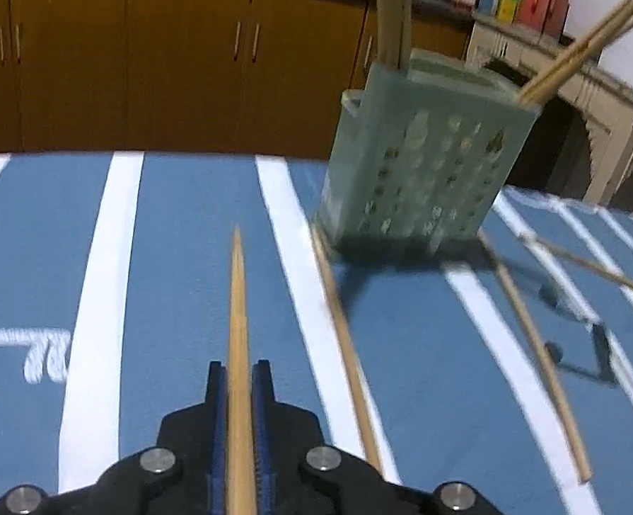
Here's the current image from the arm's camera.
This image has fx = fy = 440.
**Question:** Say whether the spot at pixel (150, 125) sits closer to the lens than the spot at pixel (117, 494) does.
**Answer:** Nope

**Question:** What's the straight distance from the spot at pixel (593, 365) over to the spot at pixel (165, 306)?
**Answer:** About 33.0cm

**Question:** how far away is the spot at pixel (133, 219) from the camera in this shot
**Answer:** About 30.1cm

